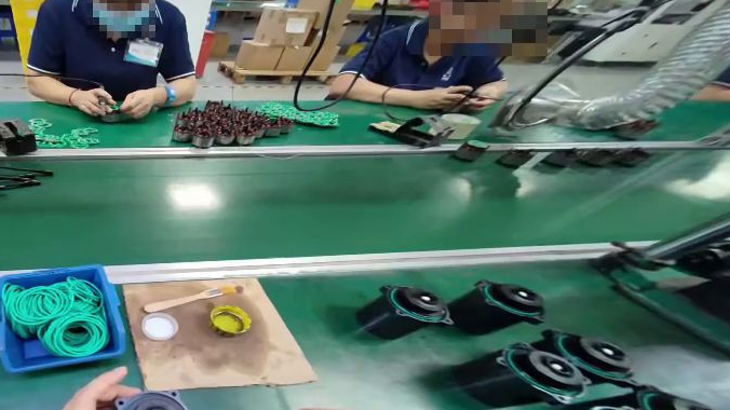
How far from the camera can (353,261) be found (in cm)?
63.1

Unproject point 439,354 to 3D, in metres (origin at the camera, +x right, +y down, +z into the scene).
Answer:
(0.087, 0.235, 0.524)

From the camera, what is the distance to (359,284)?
56.8 centimetres

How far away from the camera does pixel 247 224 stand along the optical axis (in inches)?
40.79

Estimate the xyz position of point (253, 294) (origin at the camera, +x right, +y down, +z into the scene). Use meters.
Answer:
(-0.108, 0.148, 0.458)

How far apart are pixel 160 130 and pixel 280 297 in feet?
2.156

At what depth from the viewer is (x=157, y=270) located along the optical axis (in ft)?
1.317

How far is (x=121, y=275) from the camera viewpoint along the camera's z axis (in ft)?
1.217

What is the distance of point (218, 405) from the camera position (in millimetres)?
309

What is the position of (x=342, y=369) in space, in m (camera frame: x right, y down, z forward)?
(-0.005, 0.237, 0.428)

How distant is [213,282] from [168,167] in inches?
18.02

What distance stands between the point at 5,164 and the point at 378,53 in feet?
4.140

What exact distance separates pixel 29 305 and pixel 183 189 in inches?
24.60

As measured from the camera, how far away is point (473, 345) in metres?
0.568

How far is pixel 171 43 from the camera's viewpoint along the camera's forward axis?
3.088 feet

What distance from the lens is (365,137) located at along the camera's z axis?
1.143 m
